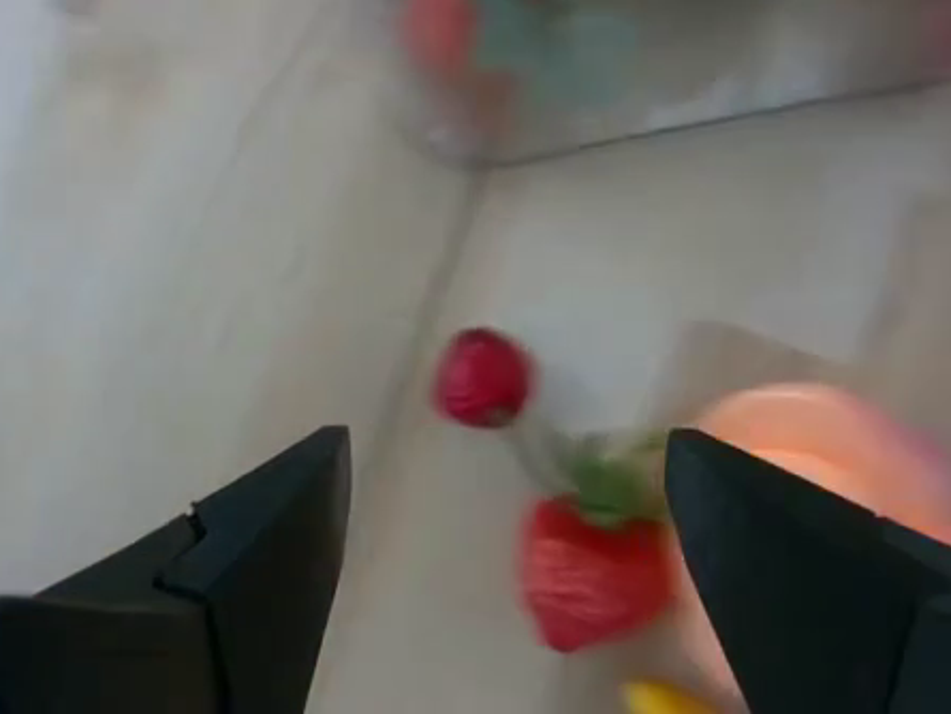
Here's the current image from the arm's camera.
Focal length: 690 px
(1) If the strawberry at pixel 582,571 were nudged slightly to the right from the camera's view, would the strawberry at pixel 582,571 and the peach-coloured fruit at pixel 808,458 end up closer together or further apart?
Solution: closer together
(2) With a horizontal ruler's zero at the left edge of the photo, which has the smaller reading, the peach-coloured fruit at pixel 808,458 or the strawberry at pixel 582,571?
Solution: the strawberry
